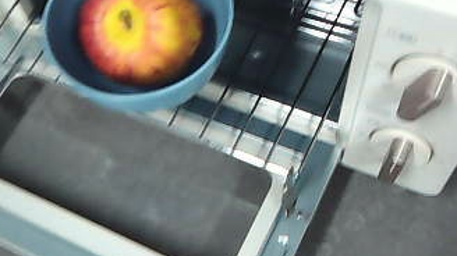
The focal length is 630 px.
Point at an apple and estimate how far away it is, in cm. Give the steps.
Position in the image: (138, 20)
Opposite edges: (80, 28), (202, 28)
Size in the image = 202 − 80 = 122 px
True size ≈ 7.4 cm
Distance = focal length × true size ÷ size in the image = 630 × 7.4 ÷ 122 = 38.2 cm
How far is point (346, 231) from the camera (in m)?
0.44
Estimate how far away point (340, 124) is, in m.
0.39
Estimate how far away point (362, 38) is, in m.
0.31
